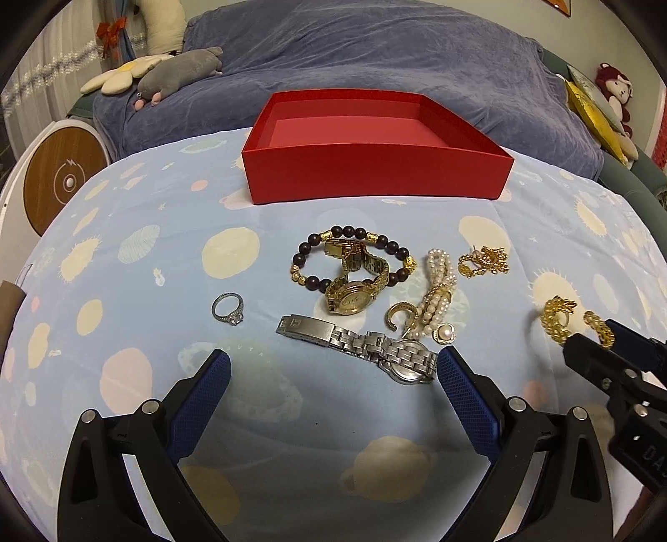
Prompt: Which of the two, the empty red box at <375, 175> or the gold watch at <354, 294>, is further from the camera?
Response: empty red box

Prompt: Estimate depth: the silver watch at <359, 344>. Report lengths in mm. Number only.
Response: 126

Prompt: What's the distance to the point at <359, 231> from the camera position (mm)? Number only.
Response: 165

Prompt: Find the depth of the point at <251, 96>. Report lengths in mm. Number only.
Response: 636

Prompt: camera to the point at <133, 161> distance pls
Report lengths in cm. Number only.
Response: 31

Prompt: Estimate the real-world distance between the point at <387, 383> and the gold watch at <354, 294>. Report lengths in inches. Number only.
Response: 2

